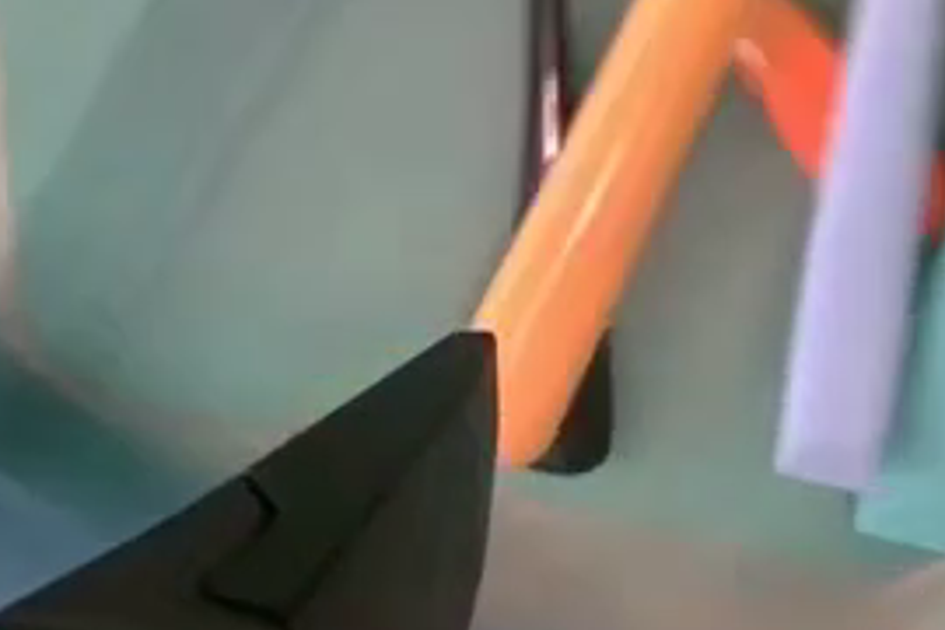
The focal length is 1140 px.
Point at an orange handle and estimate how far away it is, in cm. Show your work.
Position in the image: (579, 236)
Edge pixels: (551, 171), (652, 219)
Span in the image = sqrt((652 - 551)^2 + (219 - 171)^2) = 112 px
Actual span: about 1.5 cm
Depth = focal length * actual span / span in the image = 1140 * 1.5 / 112 = 15.3 cm
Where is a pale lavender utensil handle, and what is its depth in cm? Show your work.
Position in the image: (859, 264)
Edge pixels: (832, 156), (925, 172)
Span in the image = sqrt((925 - 832)^2 + (172 - 156)^2) = 94 px
Actual span: about 1.2 cm
Depth = focal length * actual span / span in the image = 1140 * 1.2 / 94 = 14.6 cm
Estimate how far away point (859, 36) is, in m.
0.138
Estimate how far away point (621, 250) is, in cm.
15.3
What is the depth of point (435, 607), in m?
0.085
